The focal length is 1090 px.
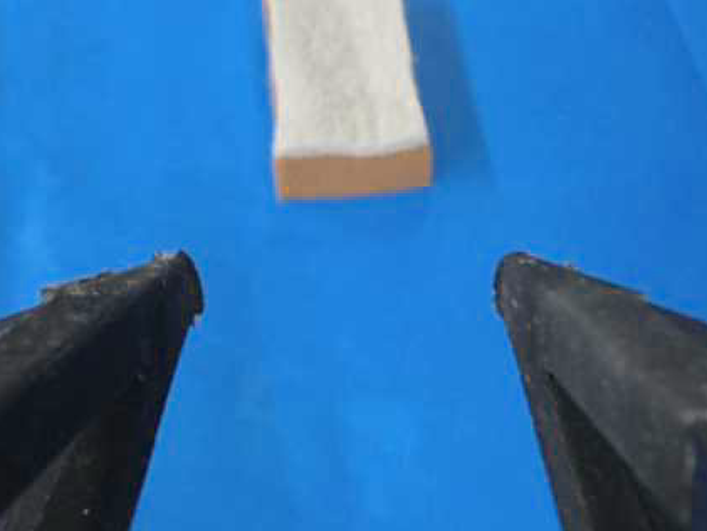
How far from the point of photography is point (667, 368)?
0.310 feet

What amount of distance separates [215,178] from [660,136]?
0.553 ft

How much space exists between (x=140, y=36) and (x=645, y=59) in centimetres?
20.6

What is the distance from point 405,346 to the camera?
366 millimetres

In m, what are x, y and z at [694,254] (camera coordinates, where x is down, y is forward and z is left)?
(-0.004, 0.381, -0.119)

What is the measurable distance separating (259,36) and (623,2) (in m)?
0.15

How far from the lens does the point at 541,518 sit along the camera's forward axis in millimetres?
332

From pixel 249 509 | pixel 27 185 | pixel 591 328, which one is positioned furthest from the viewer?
pixel 27 185

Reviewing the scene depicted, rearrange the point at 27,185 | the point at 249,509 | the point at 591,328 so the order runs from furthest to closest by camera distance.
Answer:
the point at 27,185, the point at 249,509, the point at 591,328

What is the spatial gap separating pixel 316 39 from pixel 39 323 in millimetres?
317

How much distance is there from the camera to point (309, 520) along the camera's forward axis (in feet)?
1.10

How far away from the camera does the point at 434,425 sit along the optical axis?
350mm

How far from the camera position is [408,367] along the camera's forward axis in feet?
1.19

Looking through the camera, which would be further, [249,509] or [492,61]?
[492,61]

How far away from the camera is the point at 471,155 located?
40.9cm

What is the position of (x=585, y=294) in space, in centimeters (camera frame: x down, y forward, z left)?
(0.3, 12.1, -2.6)

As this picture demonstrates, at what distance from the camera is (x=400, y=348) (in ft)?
1.20

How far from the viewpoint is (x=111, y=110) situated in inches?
16.85

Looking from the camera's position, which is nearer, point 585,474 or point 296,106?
point 585,474

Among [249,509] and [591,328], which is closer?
[591,328]

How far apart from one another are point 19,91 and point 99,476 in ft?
1.10

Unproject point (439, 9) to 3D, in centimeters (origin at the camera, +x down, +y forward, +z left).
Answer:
(-10.7, 45.1, -3.6)

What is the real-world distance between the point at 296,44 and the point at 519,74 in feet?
0.29
